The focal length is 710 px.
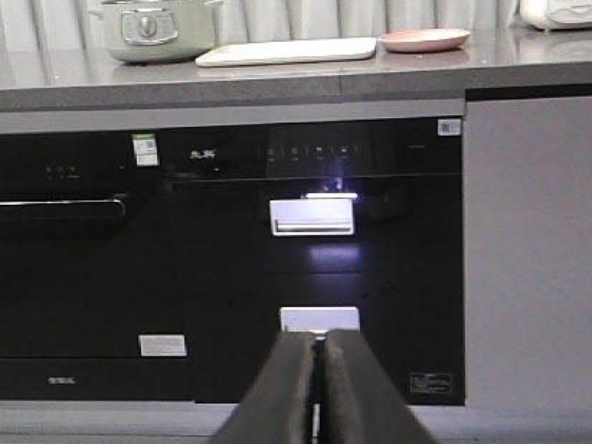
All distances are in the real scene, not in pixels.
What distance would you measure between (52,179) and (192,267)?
33.1 centimetres

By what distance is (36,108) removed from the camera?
1410 millimetres

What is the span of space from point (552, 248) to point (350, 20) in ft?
2.840

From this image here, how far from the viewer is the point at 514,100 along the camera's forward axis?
1270mm

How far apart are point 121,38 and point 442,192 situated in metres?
0.768

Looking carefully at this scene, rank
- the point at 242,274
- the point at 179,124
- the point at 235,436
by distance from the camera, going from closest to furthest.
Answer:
the point at 235,436
the point at 179,124
the point at 242,274

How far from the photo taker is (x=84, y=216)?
58.10 inches

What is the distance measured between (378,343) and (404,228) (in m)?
0.268

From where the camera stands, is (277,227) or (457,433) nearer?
(277,227)

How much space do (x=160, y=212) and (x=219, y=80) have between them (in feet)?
1.000

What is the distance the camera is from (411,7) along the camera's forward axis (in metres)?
1.845

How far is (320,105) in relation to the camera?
1330mm

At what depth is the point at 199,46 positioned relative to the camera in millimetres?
1598

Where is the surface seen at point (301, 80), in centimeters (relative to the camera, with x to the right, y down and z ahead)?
(1.1, -26.1, 130.5)

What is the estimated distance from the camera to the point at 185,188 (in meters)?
1.431

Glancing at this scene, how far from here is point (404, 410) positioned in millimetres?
90

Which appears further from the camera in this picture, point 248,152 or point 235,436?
point 248,152

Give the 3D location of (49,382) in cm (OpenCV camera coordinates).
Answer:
(-55.6, 36.4, 165.5)

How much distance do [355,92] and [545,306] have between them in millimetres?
572

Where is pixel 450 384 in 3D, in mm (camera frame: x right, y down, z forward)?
(327, 344, 1513)

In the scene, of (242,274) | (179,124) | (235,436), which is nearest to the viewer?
(235,436)

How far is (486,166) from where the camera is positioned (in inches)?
52.12

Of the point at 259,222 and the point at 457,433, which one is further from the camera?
the point at 457,433
